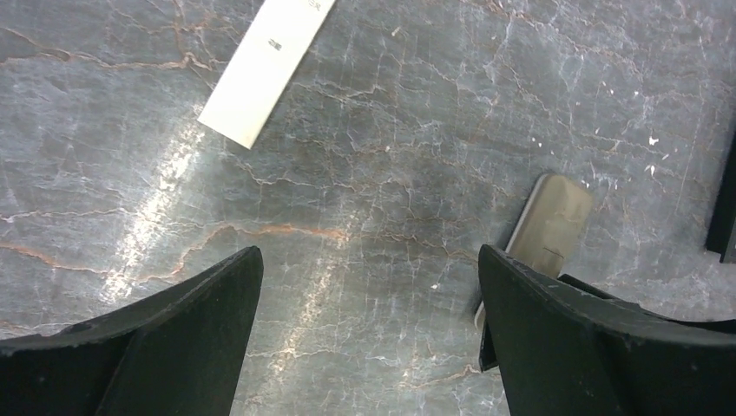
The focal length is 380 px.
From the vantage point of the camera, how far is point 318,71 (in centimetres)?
22.2

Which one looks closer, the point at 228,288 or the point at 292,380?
the point at 228,288

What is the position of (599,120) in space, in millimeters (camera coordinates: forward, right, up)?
(294, 178, 70)

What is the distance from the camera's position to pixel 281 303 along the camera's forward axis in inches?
9.49

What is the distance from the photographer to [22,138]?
0.18m

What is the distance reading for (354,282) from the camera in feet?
0.83

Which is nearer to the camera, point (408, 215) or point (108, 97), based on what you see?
point (108, 97)

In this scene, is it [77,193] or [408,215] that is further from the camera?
[408,215]

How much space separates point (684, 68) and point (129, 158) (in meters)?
0.42

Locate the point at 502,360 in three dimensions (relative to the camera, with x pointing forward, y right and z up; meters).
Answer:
(0.121, 0.042, -0.049)

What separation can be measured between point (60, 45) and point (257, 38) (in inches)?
3.78

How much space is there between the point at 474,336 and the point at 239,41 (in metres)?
0.26

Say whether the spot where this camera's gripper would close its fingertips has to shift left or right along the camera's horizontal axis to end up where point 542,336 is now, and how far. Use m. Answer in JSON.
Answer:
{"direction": "right", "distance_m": 0.044}

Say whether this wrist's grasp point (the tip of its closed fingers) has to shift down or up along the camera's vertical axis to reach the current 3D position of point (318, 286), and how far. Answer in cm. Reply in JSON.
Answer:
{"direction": "down", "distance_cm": 3.2}

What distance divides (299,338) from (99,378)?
0.646 ft

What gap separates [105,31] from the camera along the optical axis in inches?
7.35

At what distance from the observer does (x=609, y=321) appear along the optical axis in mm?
76

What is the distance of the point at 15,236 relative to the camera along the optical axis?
191mm

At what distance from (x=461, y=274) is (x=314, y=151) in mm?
141

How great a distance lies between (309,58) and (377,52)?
0.04 m

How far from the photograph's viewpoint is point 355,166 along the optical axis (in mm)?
240

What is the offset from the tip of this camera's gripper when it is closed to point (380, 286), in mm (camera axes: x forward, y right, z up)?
(111, 7, -35)

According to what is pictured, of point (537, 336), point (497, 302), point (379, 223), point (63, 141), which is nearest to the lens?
point (537, 336)

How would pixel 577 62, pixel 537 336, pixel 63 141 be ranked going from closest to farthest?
1. pixel 537 336
2. pixel 63 141
3. pixel 577 62

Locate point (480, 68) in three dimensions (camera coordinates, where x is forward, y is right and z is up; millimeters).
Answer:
(254, 72, 95)

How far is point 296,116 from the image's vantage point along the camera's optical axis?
0.731 feet

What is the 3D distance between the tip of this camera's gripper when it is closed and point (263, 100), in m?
0.10
